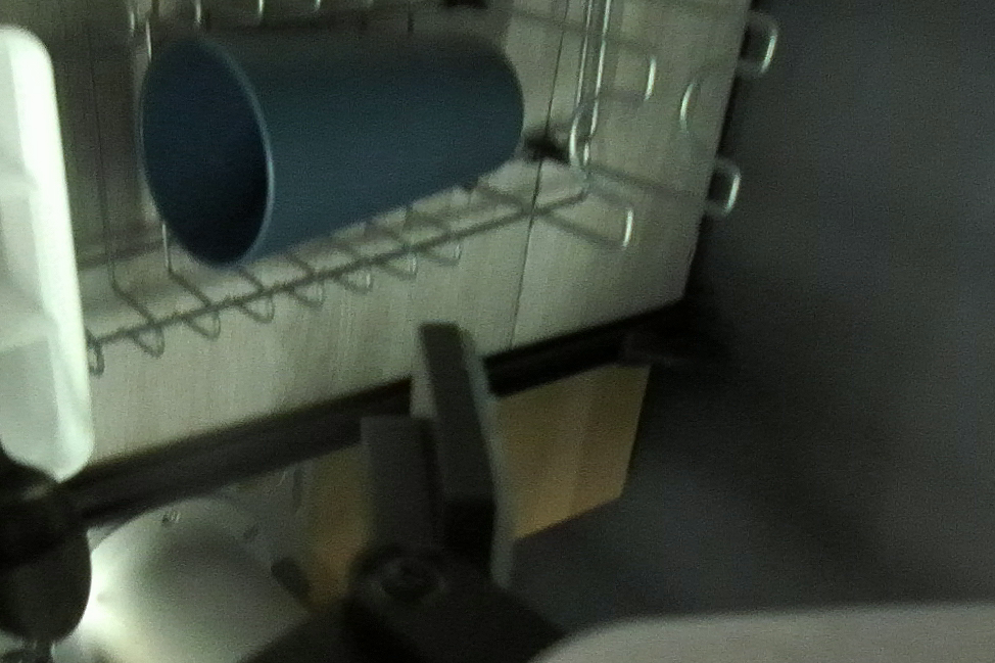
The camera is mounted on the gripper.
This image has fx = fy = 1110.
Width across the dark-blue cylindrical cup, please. Approximately 7.6 cm.
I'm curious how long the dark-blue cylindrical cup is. 16.1 cm.
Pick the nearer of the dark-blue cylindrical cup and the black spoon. The black spoon, I think.
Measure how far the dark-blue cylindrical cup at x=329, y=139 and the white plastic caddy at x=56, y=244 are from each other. 10.9 cm
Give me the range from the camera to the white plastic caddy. I'd say 35.3 cm.
